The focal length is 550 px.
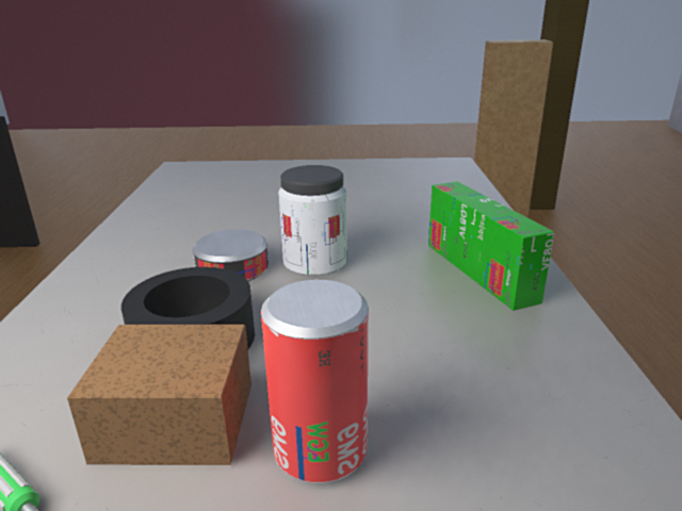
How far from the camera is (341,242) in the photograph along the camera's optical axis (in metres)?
0.620

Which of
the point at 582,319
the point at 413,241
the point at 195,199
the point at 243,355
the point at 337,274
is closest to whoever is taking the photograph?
the point at 243,355

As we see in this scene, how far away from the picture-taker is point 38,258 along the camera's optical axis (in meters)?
2.505

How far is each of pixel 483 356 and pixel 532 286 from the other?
0.107 metres

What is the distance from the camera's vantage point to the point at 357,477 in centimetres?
36.7

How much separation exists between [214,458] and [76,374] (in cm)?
17.6

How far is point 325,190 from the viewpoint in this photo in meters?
0.582

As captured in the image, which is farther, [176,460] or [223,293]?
[223,293]

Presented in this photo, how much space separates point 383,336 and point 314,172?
0.669 ft

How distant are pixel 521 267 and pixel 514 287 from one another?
0.078 feet

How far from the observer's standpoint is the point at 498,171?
1.947 m

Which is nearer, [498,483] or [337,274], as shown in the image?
[498,483]

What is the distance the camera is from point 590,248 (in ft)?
8.252

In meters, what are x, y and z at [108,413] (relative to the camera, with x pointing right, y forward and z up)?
(-0.152, 0.358, -0.104)

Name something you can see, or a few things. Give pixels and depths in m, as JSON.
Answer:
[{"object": "can", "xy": [233, 252], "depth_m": 0.605}, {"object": "box", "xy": [164, 396], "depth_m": 0.352}, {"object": "jar", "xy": [313, 219], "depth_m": 0.590}]

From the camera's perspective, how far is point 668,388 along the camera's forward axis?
5.363 feet

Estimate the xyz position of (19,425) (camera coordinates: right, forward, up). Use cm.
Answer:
(-24.4, 41.6, -12.9)

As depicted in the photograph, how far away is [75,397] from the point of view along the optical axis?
0.353m
